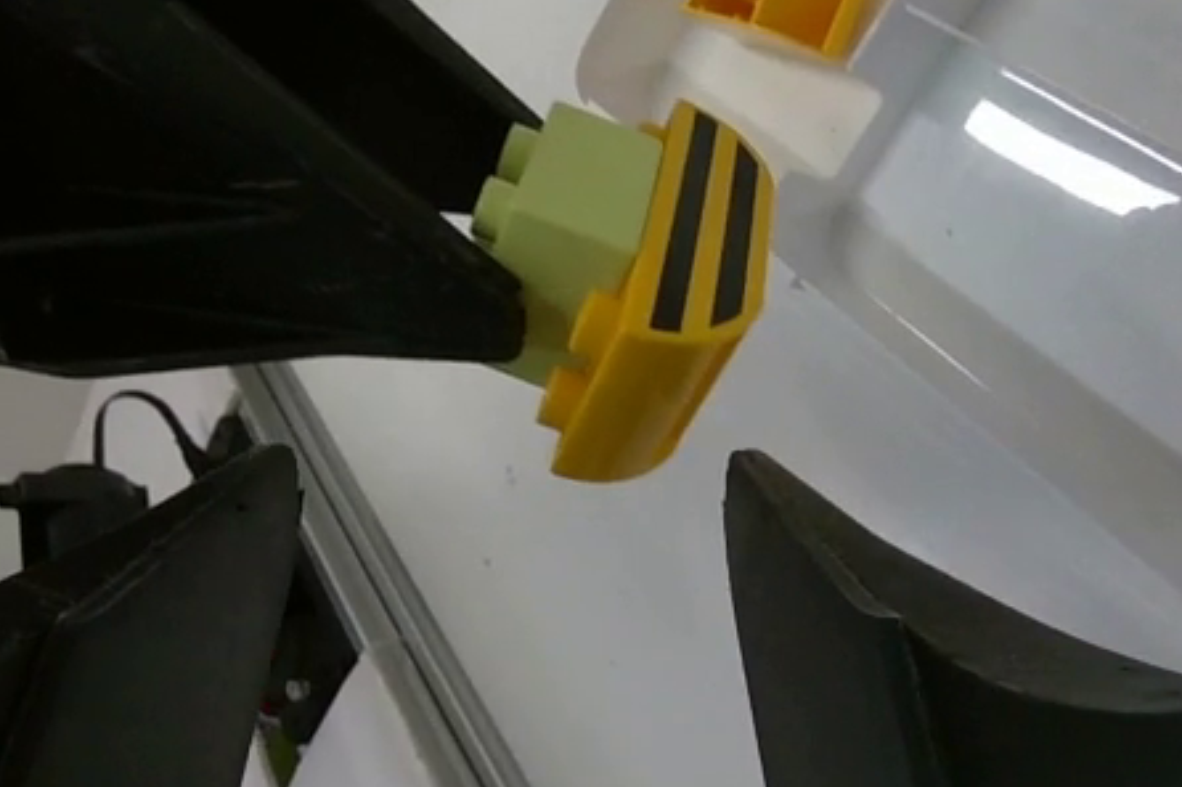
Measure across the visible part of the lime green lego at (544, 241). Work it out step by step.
Real size ≈ 2.4 cm
Edge pixels: (472, 216), (627, 270)
Size in pixels = √((627 - 472)² + (270 - 216)²) = 164 px
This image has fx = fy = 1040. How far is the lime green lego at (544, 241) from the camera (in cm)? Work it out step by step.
Distance from the camera = focal length × real size / size in pixels = 1040 × 2.4 / 164 = 15.2 cm
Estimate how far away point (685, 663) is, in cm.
37.1
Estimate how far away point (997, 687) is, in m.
0.063
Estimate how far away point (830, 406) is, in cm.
33.8
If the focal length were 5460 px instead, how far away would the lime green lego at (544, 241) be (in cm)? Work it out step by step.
Distance from the camera = focal length × real size / size in pixels = 5460 × 2.4 / 164 = 79.9 cm
